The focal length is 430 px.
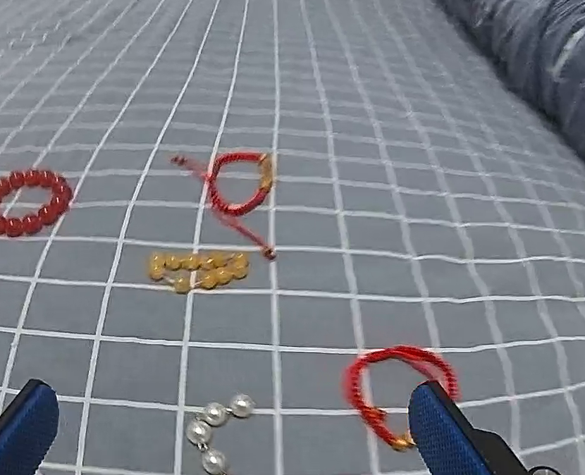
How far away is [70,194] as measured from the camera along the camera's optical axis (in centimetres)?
29.0

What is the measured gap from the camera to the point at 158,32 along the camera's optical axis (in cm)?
55.1

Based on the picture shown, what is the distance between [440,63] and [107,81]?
48.2 centimetres

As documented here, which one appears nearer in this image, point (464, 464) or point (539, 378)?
point (464, 464)

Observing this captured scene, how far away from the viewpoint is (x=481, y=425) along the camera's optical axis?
218 millimetres

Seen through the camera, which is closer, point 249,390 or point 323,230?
point 249,390

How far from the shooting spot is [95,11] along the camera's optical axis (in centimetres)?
60.2

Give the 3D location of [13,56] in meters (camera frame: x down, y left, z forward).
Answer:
(-0.261, 0.375, 0.473)

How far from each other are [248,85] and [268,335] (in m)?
0.313

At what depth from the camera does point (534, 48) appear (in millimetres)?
508

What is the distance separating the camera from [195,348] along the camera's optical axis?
0.225m

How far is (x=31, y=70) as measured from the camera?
44.1 cm

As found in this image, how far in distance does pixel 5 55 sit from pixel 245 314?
1.752 feet

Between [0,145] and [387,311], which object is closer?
[387,311]

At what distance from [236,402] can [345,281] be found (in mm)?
107

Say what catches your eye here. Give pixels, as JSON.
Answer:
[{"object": "pearl string", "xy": [199, 432]}]

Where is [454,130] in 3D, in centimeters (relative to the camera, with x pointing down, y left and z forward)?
(-11.8, -18.1, 44.8)

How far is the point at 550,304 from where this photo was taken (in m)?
0.282
